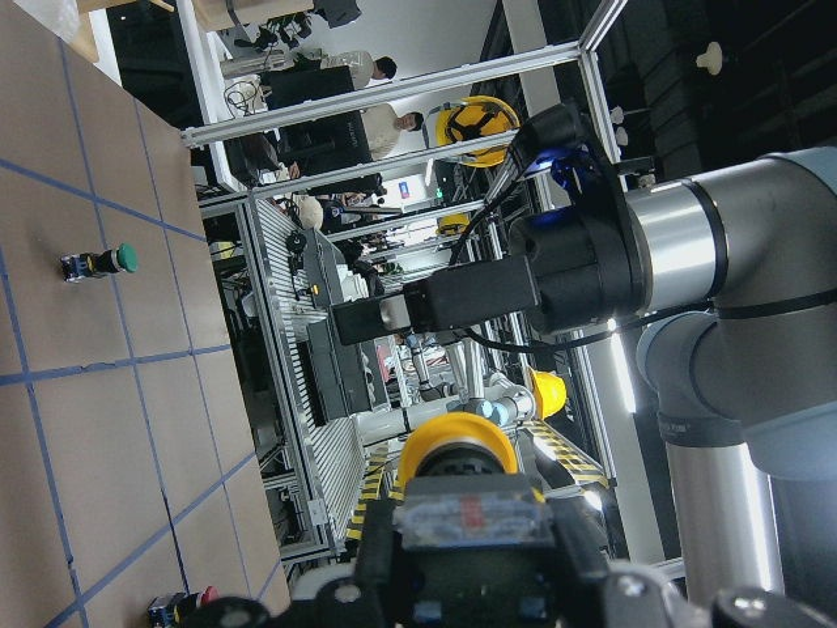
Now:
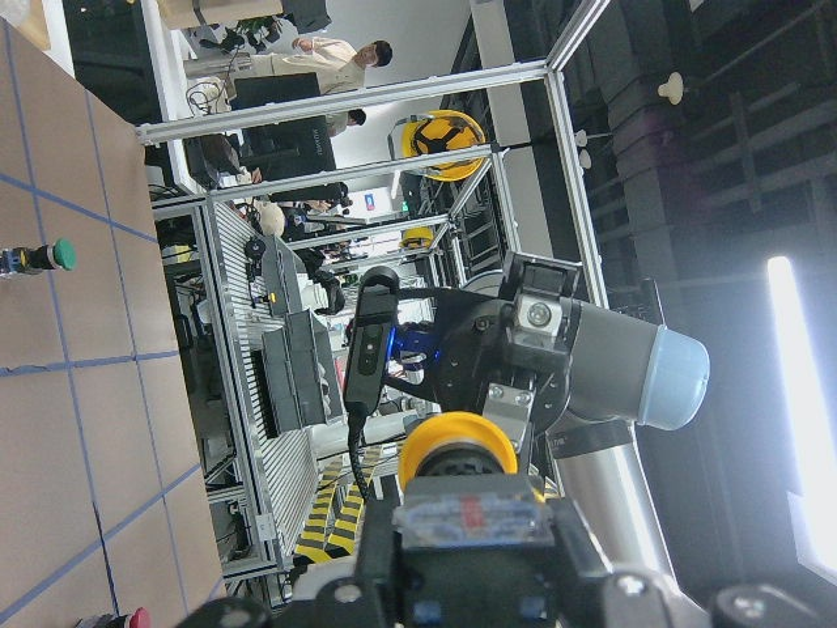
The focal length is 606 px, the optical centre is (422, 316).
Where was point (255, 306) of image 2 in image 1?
[299, 299]
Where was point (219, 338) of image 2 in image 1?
[266, 330]
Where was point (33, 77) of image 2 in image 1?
[87, 91]
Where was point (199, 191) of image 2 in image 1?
[241, 189]
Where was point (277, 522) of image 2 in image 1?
[329, 507]
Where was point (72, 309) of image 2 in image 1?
[134, 309]
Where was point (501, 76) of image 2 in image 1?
[533, 60]
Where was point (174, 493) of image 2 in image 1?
[233, 481]
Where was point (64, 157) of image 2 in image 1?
[119, 165]
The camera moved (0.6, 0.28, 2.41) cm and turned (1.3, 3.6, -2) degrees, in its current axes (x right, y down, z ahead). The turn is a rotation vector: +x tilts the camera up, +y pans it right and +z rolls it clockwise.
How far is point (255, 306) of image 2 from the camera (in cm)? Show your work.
Match in image 1: (299, 299)
Lens distortion: small
Without the rotation = (299, 299) rotated by (-1.3, -3.6, 2) degrees = (259, 308)
Parallax in x = 259 - 255 = 4 px, too small to triangulate
Estimated depth ≈ 218.8 cm
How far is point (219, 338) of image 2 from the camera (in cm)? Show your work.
Match in image 1: (266, 330)
Lens distortion: small
Without the rotation = (266, 330) rotated by (-1.3, -3.6, 2) degrees = (224, 338)
Parallax in x = 224 - 219 = 5 px, too small to triangulate
Estimated depth ≈ 180.6 cm
